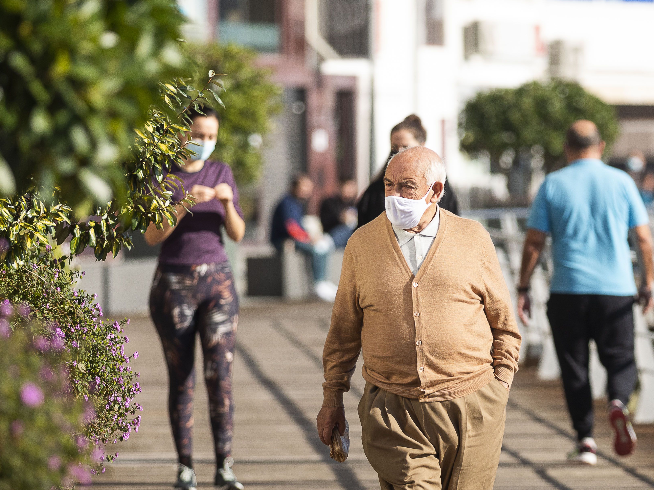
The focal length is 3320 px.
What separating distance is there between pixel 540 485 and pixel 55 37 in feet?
37.2

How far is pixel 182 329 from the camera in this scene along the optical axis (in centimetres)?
1568

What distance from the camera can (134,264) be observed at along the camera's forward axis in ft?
134

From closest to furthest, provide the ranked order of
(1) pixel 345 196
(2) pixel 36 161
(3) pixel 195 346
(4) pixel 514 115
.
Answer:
(2) pixel 36 161 < (3) pixel 195 346 < (1) pixel 345 196 < (4) pixel 514 115

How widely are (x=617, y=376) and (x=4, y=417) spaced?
36.5 ft

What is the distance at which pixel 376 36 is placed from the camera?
68879mm

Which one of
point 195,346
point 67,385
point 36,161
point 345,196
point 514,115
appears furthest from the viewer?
point 514,115

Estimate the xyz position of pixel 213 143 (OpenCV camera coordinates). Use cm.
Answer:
(-54, -49, 1593)

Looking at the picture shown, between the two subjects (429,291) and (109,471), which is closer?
(429,291)

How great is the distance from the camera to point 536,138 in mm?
67351

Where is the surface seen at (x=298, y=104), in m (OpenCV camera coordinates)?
(-0.59, -2.88, 68.20)

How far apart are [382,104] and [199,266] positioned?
184 feet

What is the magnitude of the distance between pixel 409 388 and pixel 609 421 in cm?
908

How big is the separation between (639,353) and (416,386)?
43.7 ft

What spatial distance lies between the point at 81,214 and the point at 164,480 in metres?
10.7

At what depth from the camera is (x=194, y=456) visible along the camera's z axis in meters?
20.3

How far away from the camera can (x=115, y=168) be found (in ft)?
24.8

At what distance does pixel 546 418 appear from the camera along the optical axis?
902 inches

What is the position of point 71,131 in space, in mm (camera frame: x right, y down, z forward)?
(-524, -234, 6843)

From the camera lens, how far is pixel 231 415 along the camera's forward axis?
52.6 ft

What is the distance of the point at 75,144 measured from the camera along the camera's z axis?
22.4 ft

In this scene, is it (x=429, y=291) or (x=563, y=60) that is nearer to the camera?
(x=429, y=291)

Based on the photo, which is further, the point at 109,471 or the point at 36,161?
the point at 109,471
